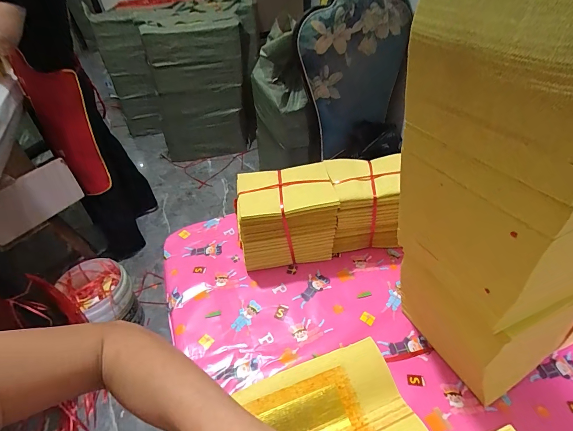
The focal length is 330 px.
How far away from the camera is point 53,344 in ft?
0.898

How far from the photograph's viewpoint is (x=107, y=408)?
3.632 feet

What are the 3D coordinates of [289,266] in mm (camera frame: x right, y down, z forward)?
(5, 94, 600)

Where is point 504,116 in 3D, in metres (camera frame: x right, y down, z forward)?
(0.147, -0.067, 0.219)

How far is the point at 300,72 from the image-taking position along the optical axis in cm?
111.8

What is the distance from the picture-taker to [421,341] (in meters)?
0.494

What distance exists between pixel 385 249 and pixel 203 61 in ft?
5.475

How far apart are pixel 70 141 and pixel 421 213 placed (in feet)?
5.328

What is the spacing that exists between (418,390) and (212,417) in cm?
32.2

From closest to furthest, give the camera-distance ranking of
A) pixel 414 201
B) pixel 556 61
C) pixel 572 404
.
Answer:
pixel 556 61, pixel 414 201, pixel 572 404

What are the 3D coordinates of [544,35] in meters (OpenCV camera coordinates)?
(0.142, -0.099, 0.179)

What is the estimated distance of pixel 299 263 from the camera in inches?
23.69

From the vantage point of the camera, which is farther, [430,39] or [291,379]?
[291,379]

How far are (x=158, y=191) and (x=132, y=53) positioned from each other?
0.923 m

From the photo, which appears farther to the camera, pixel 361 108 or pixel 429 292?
pixel 361 108

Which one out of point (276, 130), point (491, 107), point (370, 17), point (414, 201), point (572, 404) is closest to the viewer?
point (491, 107)

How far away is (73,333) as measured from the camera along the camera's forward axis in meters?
0.293

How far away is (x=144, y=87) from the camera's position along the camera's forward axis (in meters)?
2.211

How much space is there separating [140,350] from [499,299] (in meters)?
0.336

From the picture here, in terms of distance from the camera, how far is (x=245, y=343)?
1.652 feet

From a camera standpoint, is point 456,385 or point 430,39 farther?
point 456,385

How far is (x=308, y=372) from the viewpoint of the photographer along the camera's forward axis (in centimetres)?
39.3

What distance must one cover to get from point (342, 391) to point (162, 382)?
0.214m
